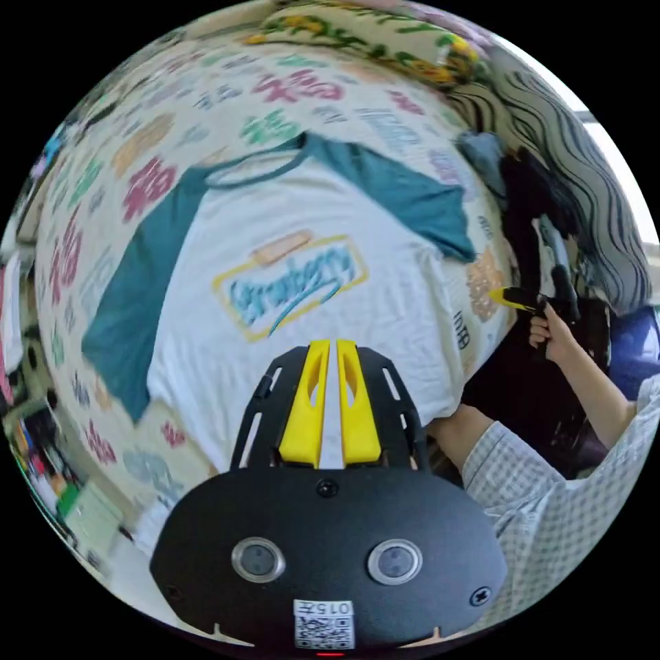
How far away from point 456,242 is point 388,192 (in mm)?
183

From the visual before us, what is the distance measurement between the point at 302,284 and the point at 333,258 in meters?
0.061

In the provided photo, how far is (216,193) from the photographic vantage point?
21.6 centimetres

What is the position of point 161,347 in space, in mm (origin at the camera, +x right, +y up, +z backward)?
(-269, -18, -230)

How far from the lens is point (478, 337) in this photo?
39.5 cm

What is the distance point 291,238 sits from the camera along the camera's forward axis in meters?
0.261

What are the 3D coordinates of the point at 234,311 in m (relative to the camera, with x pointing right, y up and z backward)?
(-0.144, 0.035, -0.255)

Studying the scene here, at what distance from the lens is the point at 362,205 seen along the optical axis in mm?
279

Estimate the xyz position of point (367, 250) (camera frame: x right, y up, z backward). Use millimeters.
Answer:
(55, 138, -294)

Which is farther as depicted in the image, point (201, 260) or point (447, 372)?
point (447, 372)

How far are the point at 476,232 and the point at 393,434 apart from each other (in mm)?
532

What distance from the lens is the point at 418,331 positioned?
1.107 ft

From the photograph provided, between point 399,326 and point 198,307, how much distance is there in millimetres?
325

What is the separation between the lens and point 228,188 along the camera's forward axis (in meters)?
0.219

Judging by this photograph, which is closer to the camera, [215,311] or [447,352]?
[215,311]

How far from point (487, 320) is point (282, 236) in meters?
0.500

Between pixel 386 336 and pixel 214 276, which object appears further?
pixel 386 336

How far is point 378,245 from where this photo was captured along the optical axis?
297mm

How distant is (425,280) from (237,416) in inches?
16.05

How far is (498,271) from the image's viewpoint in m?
0.400

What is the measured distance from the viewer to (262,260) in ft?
0.839
